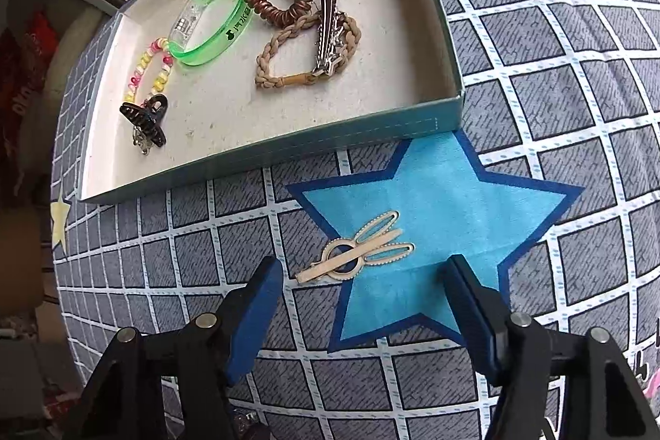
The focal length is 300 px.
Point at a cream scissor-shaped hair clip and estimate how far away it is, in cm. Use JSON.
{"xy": [373, 239], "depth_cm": 13.1}
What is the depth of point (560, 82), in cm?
11.6
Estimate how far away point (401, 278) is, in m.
0.127
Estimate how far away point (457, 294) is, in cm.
9.8
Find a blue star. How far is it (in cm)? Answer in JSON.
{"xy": [454, 206], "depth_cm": 12.5}
